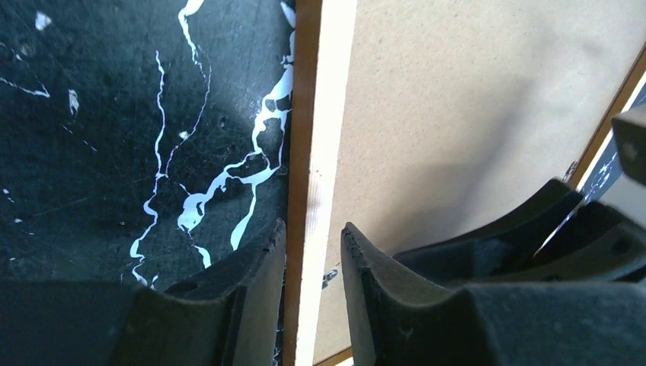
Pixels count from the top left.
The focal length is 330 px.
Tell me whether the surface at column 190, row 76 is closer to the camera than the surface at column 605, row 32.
yes
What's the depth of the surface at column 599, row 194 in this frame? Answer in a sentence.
From the lens, the surface at column 599, row 194 is about 18.0 inches away.
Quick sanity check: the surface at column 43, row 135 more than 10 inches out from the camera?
no
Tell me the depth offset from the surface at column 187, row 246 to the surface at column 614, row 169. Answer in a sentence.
Relative to the surface at column 187, row 246, the surface at column 614, row 169 is further back by 10.8 inches.
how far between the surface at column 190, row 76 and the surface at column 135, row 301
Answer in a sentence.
The estimated distance from the surface at column 135, row 301 to the surface at column 190, row 76 is 4.2 inches.
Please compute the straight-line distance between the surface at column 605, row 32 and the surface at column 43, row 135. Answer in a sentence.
The surface at column 605, row 32 and the surface at column 43, row 135 are 13.2 inches apart.
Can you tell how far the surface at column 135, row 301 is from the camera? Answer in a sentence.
The distance from the camera to the surface at column 135, row 301 comes out to 1.3 inches.
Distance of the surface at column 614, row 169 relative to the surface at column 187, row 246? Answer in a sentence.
The 3D distance between the surface at column 187, row 246 and the surface at column 614, row 169 comes to 21.2 inches.
